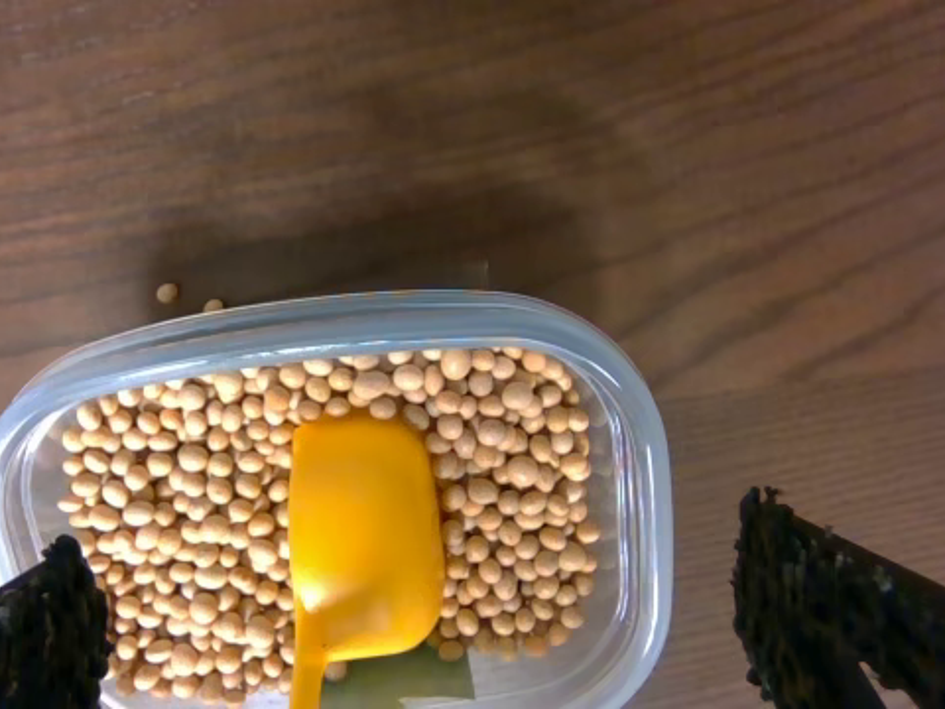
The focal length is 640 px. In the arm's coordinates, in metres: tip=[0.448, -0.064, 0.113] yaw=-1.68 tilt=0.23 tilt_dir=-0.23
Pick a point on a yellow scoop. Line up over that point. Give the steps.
Yellow scoop: at (367, 548)
Going straight down, the gripper lands at: (387, 443)
Error right in the image ≈ -0.005 m
Error up in the image ≈ -0.024 m
Image right, in the arm's axes = (cos(yaw), sin(yaw)) = (cos(-1.68), sin(-1.68)) = (-0.109, -0.994)
Image up, in the arm's axes = (-sin(yaw), cos(yaw)) = (0.994, -0.109)
Move = error right * image right + error up * image up = -0.005 * (-0.109, -0.994) + (-0.024) * (0.994, -0.109) = (-0.023, 0.008) m
New position = tip + move = (0.448, -0.064) + (-0.023, 0.008) = (0.425, -0.056) m
Distance to move = sqrt((-0.023)^2 + 0.008^2) = 0.024 m
Lined up before moving (within 0.02 m)? 0.024 >= 0.02, so no
